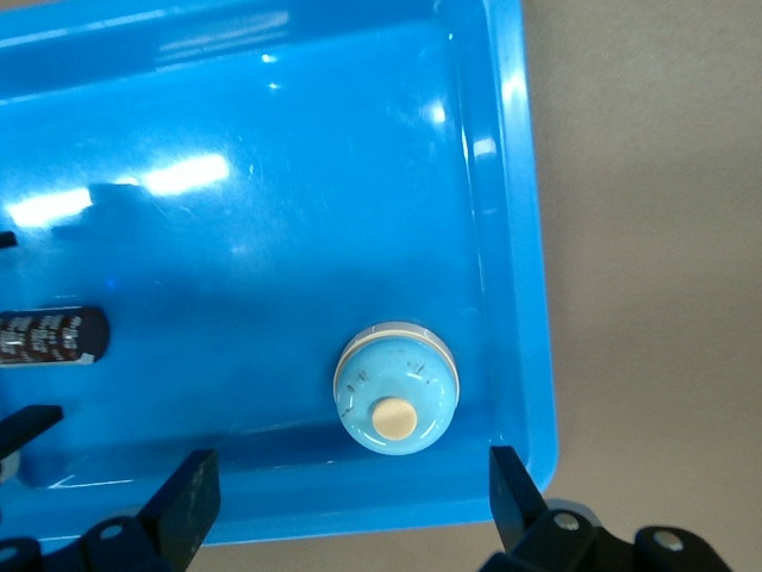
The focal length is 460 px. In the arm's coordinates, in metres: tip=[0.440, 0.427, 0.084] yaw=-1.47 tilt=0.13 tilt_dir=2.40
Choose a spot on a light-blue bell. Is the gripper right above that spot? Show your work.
Light-blue bell: pixel (395, 387)
Going straight down, the gripper lands at: (368, 399)
Offset right in the image ≈ 0.013 m
Offset up in the image ≈ 0.006 m
Image right, in the arm's axes = (cos(yaw), sin(yaw)) = (cos(-1.47), sin(-1.47)) = (0.101, -0.995)
Image up, in the arm's axes = (-sin(yaw), cos(yaw)) = (0.995, 0.101)
Move = offset right × image right + offset up × image up = 0.013 × (0.101, -0.995) + 0.006 × (0.995, 0.101) = (0.007, -0.012) m
Goal = tip + move = (0.440, 0.427) + (0.007, -0.012) = (0.447, 0.415) m
Length of the move = √(0.007² + (-0.012)²) = 0.014 m
Lined up (within 0.02 m)? 0.014 < 0.02, so yes
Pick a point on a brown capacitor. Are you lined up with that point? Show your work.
Brown capacitor: pixel (54, 335)
Going straight down, the gripper lands at: (368, 399)
Offset right in the image ≈ -0.150 m
Offset up in the image ≈ 0.027 m
Image right, in the arm's axes = (cos(yaw), sin(yaw)) = (cos(-1.47), sin(-1.47)) = (0.101, -0.995)
Image up, in the arm's axes = (-sin(yaw), cos(yaw)) = (0.995, 0.101)
Move = offset right × image right + offset up × image up = -0.150 × (0.101, -0.995) + 0.027 × (0.995, 0.101) = (0.012, 0.152) m
Goal = tip + move = (0.440, 0.427) + (0.012, 0.152) = (0.452, 0.579) m
Length of the move = √(0.012² + 0.152²) = 0.152 m
Lined up (within 0.02 m)? 0.152 ≥ 0.02, so no
